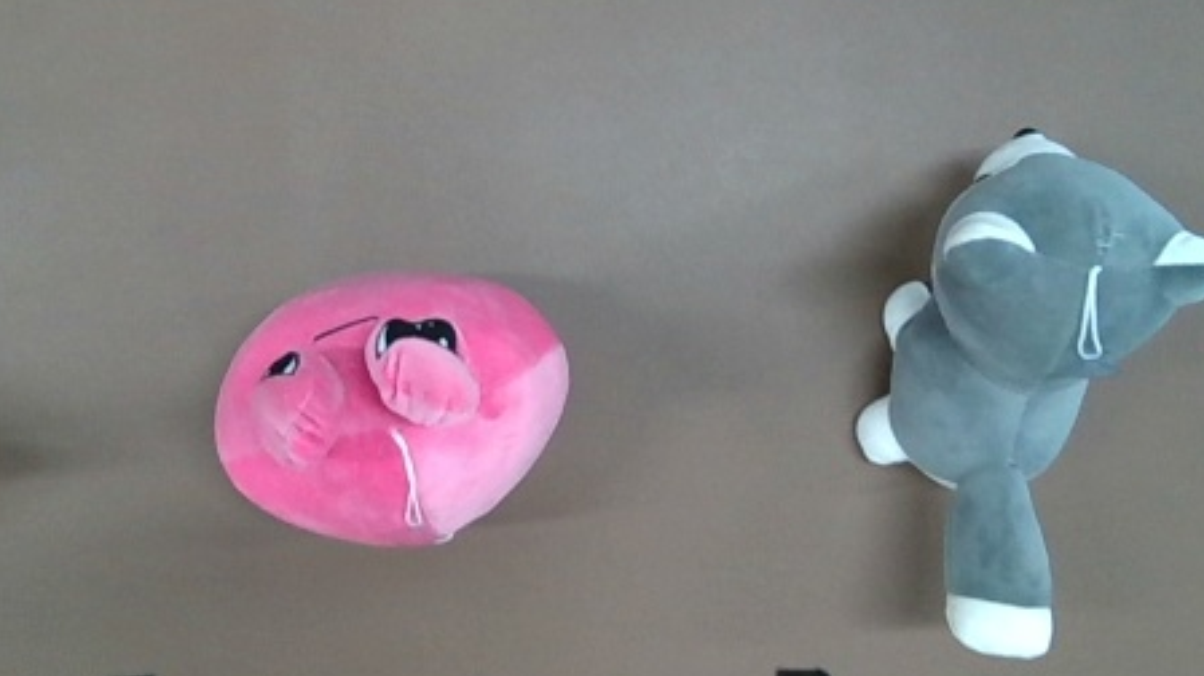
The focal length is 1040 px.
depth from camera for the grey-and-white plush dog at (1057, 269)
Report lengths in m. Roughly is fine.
Somewhere near 0.49 meters.

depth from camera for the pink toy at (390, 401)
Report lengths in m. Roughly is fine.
Somewhere near 0.47 meters.

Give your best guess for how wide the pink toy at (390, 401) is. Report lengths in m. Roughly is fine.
That'd be about 0.18 meters.

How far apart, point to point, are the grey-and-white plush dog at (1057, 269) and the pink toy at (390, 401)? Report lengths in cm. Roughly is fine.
About 32 centimeters.

